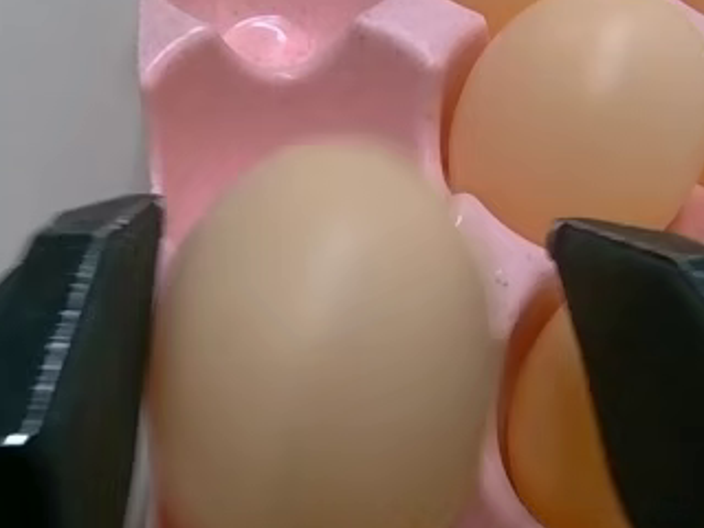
Depth comparison of the point at (207, 520) and the point at (529, 45): the farther is the point at (529, 45).
Between the point at (42, 408) and the single egg at pixel (322, 357), the one that lies farther from the camera is the single egg at pixel (322, 357).
As far as I can tell, the point at (540, 201) is 5.1 inches from the camera.
Between the point at (36, 364) and the point at (177, 438), the lens is nearest to the point at (36, 364).
Taking depth into account, the point at (540, 201) and the single egg at pixel (322, 357) are 2.3 inches apart.
The point at (86, 295) appears at a camera distance of 2.7 inches.
